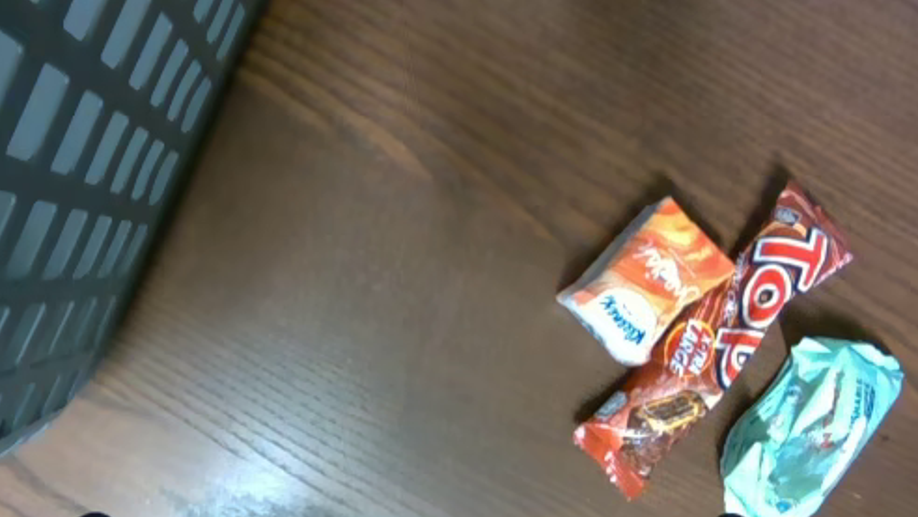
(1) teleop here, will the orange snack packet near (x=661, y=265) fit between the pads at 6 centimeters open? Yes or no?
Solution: Yes
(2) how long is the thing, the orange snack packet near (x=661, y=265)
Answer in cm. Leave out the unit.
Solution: 7.4
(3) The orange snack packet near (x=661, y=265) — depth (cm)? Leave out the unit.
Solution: 29.5
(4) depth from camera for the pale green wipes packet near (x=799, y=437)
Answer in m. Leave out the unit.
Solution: 0.305
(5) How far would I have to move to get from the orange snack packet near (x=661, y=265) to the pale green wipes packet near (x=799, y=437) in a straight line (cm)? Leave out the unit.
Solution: 11.4
